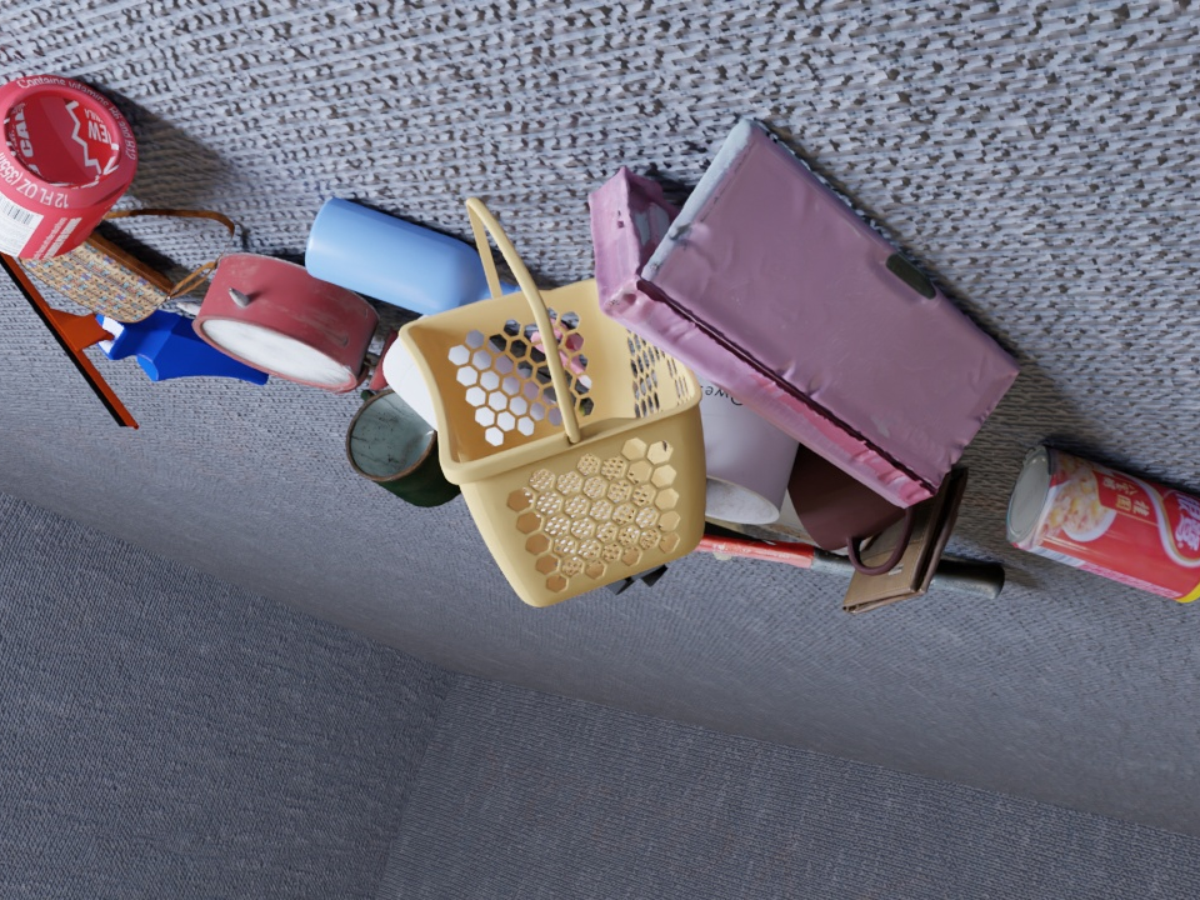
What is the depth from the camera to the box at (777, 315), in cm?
57.1
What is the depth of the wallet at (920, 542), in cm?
82.7
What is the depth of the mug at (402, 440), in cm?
98.9
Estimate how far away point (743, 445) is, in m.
0.663
